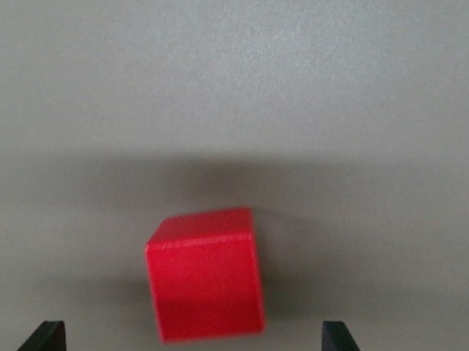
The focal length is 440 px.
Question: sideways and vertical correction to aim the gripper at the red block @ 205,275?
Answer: 0.3 centimetres to the right and 1.4 centimetres up

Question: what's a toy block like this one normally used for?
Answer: stacking and building things

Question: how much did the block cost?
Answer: can't tell from the photo

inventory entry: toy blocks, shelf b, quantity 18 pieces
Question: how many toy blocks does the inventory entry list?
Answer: it lists 18 pieces.

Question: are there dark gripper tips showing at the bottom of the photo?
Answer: yes, there are two dark tips at the bottom edge.

